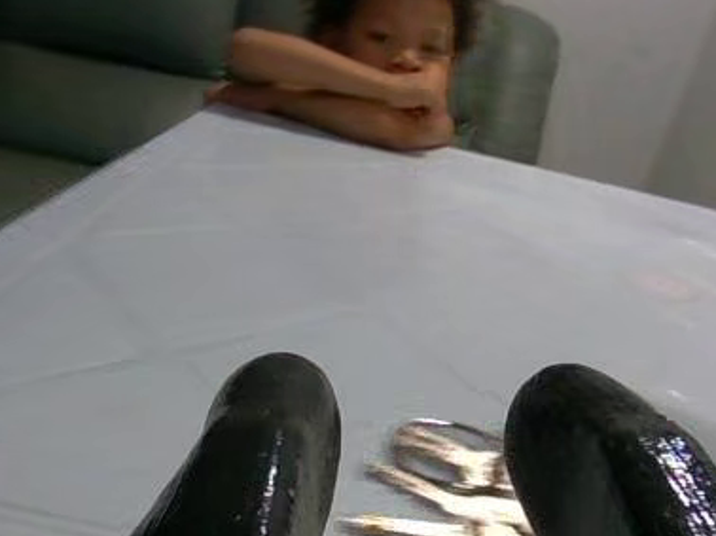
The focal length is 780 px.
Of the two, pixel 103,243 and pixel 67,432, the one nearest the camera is pixel 67,432.
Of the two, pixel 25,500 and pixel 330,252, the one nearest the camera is pixel 25,500.
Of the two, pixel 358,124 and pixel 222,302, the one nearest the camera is pixel 222,302.
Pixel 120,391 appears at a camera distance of twenty-six centimetres.
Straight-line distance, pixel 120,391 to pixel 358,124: sixty-two centimetres.
